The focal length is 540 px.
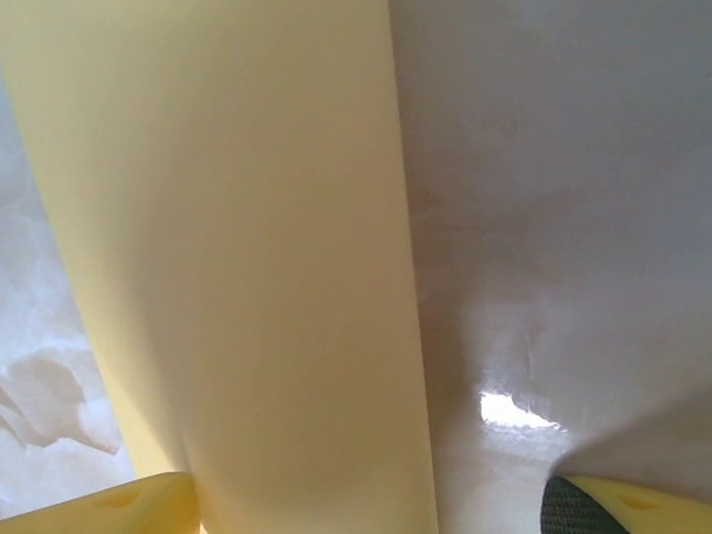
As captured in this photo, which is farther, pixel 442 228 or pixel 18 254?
pixel 18 254

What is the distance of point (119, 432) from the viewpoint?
13.1 centimetres

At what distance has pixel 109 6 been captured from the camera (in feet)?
0.28

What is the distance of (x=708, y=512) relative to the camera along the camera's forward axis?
0.229 feet

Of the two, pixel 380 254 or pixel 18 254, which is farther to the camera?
pixel 18 254

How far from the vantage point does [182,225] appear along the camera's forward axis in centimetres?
9.4

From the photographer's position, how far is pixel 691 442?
0.251 ft

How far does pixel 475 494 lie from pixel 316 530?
0.100 feet

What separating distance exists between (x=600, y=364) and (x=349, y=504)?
0.167 feet

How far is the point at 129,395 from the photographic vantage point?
4.66 inches

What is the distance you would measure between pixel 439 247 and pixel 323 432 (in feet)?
0.13

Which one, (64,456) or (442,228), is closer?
(442,228)

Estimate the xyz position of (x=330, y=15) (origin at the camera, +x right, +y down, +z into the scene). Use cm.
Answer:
(-0.3, -3.4, 7.5)

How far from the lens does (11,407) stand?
14.6 centimetres

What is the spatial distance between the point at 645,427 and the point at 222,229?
0.240 ft

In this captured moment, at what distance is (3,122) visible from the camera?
11.2 centimetres

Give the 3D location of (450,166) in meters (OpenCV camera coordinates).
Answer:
(0.014, -0.014, 0.078)

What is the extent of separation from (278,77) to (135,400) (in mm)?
76

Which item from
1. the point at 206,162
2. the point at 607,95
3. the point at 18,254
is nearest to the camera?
the point at 607,95

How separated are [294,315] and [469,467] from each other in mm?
41

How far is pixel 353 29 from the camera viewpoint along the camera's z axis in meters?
0.07

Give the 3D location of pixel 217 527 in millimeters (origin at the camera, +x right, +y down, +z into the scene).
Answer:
(-28, 53, 108)

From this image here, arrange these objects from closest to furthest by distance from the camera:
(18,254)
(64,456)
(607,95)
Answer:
(607,95)
(18,254)
(64,456)
